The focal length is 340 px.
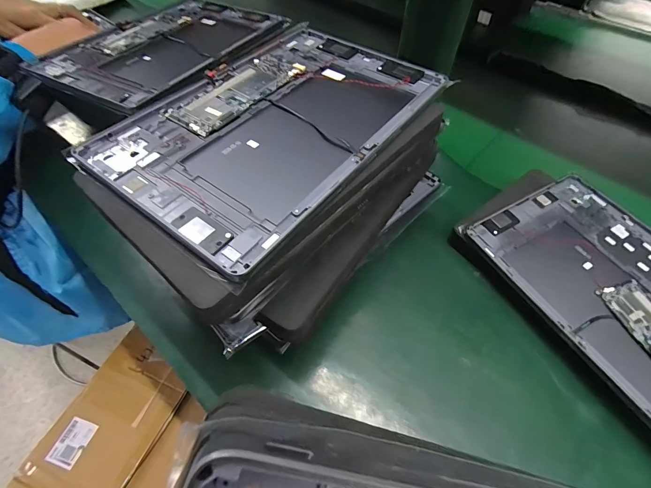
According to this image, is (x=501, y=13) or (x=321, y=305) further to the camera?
(x=501, y=13)

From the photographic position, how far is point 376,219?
287 mm

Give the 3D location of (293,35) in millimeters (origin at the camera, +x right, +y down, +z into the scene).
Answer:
(-32, -212, 342)

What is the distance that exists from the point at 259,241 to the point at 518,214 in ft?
0.96

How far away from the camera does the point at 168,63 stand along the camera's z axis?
0.38 m

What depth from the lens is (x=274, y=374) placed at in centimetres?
28.7

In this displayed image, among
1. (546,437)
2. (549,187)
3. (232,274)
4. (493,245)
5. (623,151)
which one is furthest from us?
(623,151)

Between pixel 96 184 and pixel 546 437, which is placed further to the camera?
pixel 546 437

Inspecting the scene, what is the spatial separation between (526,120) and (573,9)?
332 millimetres

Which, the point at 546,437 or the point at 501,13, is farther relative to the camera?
the point at 501,13

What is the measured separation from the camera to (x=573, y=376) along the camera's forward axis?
0.28 m

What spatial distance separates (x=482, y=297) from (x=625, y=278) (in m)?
0.13

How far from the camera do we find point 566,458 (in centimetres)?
25.8

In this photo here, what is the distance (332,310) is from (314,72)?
0.715ft

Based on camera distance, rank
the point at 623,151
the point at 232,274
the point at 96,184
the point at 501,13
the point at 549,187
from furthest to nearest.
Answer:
the point at 501,13, the point at 623,151, the point at 549,187, the point at 96,184, the point at 232,274

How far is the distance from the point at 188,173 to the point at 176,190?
0.052ft

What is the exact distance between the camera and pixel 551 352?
0.29 m

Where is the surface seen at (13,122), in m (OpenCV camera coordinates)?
(-0.363, -0.141, 0.390)

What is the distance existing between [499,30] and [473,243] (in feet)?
2.10

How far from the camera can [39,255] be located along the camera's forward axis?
513 mm

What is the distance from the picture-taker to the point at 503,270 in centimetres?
31.8

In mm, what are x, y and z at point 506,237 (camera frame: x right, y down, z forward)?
(184, -7, 341)

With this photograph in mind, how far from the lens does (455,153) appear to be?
451 millimetres
